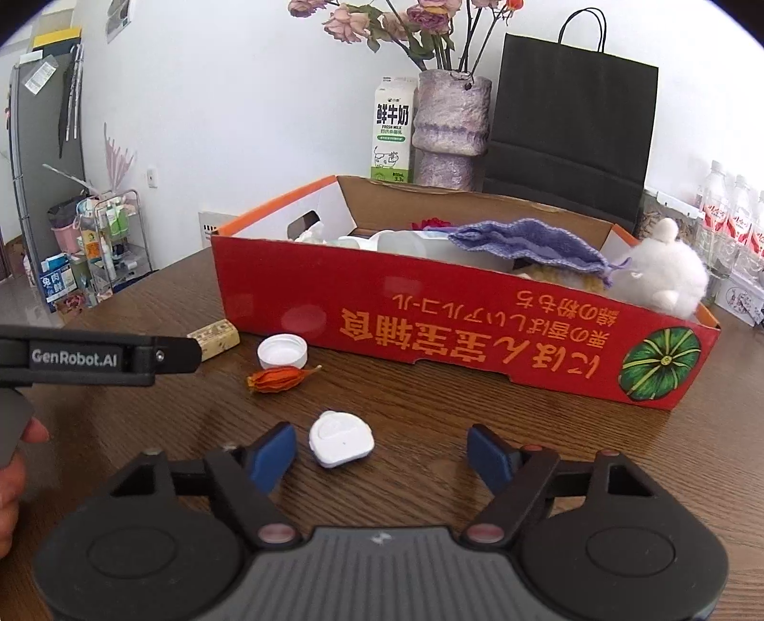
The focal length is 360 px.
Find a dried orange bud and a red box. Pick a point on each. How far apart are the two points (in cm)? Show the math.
Dried orange bud: pixel (280, 379), depth ≈ 18.6 cm
Red box: pixel (429, 329), depth ≈ 19.4 cm
Offset in the image plane ≈ 8.6 cm
Depth offset = 19.4 − 18.6 = 0.8 cm
Total distance = √(offset in the image plane² + depth offset²) = √(8.6² + 0.8²) = 8.6 cm
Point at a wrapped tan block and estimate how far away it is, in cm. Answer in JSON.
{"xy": [216, 337], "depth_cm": 21.1}
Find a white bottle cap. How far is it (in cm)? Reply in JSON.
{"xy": [282, 351], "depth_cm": 20.6}
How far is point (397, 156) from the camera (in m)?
0.585
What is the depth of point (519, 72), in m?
0.397
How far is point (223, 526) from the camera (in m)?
0.054
